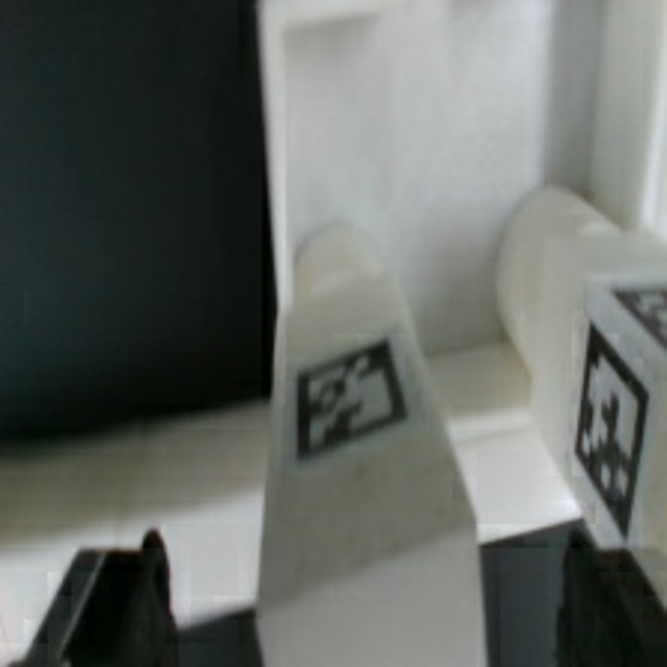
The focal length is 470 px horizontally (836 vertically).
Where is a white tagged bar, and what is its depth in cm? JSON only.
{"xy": [364, 448], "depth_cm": 8.3}
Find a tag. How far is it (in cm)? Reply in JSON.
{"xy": [597, 329], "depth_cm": 10.6}
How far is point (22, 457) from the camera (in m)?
0.154
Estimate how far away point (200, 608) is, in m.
0.137
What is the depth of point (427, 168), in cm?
14.5
